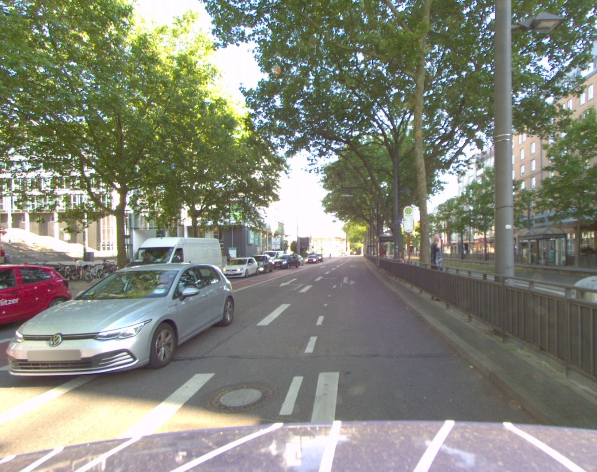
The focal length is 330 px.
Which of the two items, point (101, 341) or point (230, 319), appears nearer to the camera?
point (101, 341)

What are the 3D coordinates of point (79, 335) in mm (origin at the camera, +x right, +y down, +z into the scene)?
(-2647, 1233, 4362)

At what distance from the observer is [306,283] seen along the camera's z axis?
18631 mm

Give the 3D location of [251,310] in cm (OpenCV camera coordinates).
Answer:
(-137, 229, 1027)

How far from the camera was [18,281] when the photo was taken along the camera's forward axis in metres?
8.61

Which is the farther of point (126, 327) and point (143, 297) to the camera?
point (143, 297)

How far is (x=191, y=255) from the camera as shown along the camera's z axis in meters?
16.2

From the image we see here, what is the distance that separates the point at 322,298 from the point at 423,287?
3982mm

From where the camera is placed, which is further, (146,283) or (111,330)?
(146,283)

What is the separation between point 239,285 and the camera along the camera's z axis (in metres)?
18.8

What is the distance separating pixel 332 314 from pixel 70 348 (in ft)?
19.6

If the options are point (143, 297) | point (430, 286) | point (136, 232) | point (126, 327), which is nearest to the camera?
point (126, 327)

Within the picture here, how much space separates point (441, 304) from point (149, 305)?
628 centimetres

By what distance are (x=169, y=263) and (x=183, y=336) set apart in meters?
9.57

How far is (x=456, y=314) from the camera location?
6498 millimetres

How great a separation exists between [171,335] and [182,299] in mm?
594

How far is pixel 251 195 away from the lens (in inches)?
1192

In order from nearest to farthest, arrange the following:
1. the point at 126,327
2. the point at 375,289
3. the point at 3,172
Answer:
the point at 126,327 < the point at 375,289 < the point at 3,172

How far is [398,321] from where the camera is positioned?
24.6ft

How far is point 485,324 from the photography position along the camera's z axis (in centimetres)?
511

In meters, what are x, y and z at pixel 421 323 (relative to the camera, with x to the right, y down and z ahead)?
(2.69, 1.90, 6.89)

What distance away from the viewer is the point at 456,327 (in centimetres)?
614

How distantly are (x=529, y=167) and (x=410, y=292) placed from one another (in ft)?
176
